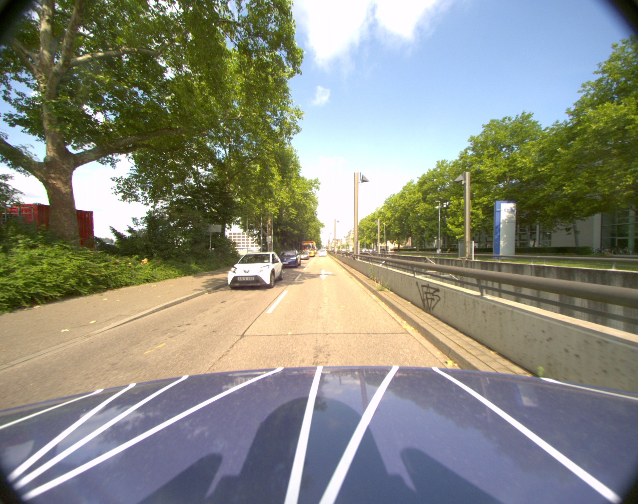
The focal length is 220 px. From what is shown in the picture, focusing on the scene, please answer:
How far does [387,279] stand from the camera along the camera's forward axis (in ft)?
24.0

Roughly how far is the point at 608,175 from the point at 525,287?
12268mm

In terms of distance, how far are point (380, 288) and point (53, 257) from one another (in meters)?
10.2

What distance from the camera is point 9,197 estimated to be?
6065 millimetres

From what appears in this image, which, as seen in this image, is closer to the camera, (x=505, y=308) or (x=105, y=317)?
(x=505, y=308)

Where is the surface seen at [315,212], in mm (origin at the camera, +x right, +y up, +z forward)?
(-1264, 11974, 64459)

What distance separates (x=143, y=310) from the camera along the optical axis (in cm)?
610

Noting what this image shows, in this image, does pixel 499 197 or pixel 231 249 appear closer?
pixel 231 249

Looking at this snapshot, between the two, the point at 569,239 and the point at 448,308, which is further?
the point at 569,239

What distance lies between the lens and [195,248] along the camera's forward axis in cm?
1531

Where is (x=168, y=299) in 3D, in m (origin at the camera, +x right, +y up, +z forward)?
(-5.05, -1.48, 7.47)

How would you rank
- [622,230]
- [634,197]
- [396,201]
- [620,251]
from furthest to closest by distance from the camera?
1. [396,201]
2. [622,230]
3. [620,251]
4. [634,197]

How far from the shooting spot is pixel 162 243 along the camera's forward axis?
1227 cm

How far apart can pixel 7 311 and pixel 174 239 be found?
7.70 metres

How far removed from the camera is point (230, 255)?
771 inches

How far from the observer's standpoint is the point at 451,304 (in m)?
3.69

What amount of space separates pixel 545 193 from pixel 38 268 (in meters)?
35.5

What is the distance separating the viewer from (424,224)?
40.6 metres

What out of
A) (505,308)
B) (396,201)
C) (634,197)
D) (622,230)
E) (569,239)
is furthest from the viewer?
(396,201)

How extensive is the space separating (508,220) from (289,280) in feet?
72.7

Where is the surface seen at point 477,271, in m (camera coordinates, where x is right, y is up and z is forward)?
(10.09, -1.09, 14.40)

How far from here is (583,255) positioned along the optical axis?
1083 inches

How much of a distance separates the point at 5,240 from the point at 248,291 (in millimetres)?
6586
